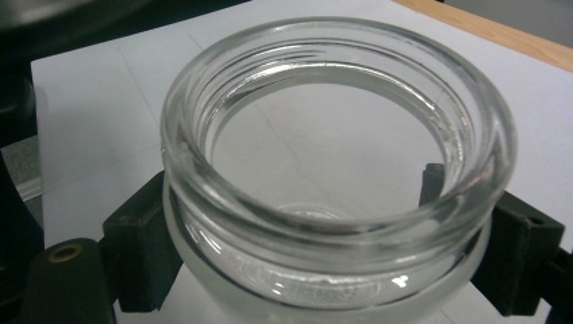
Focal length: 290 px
Relative to the camera, the spot at (x=557, y=60) sits at a depth of 0.352 meters.
The spot at (x=379, y=154) lies at roughly 0.253 meters from the camera.
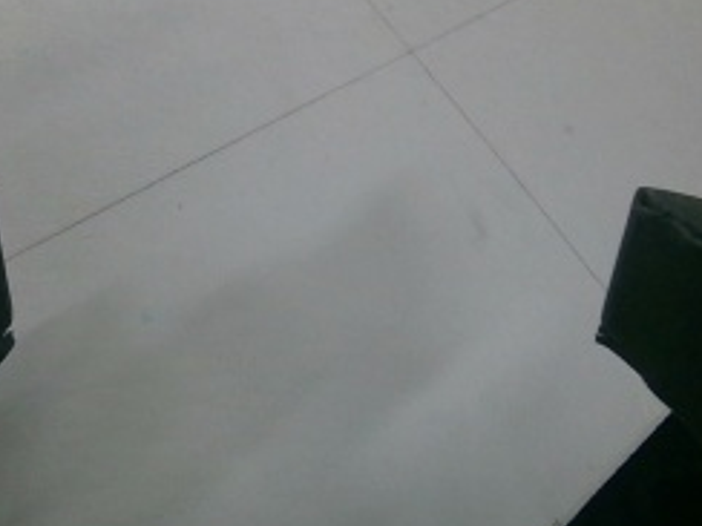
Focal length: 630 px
Relative to the camera, the spot at (x=680, y=1) sits at a depth of 0.215 meters.
The spot at (x=456, y=377) lies at roughly 0.138 meters from the camera.
